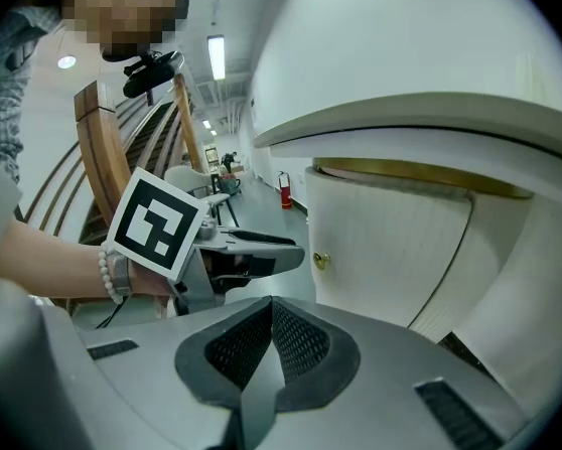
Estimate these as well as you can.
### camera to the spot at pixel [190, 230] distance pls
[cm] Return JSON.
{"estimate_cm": 10.5}

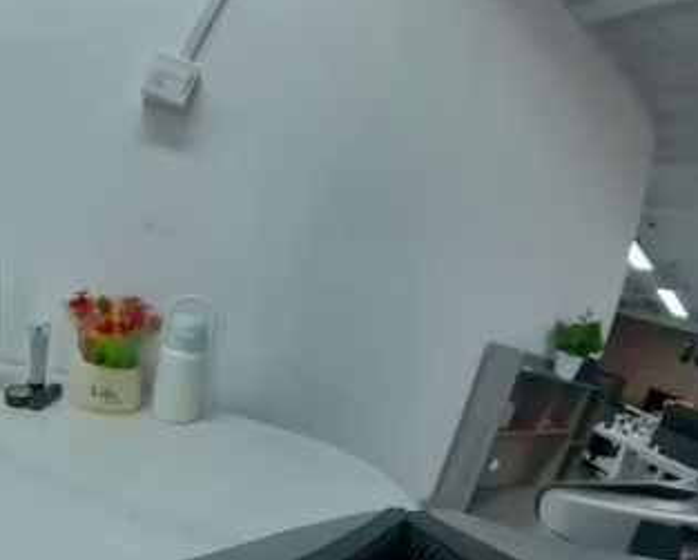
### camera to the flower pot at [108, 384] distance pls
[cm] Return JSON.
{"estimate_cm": 48.9}

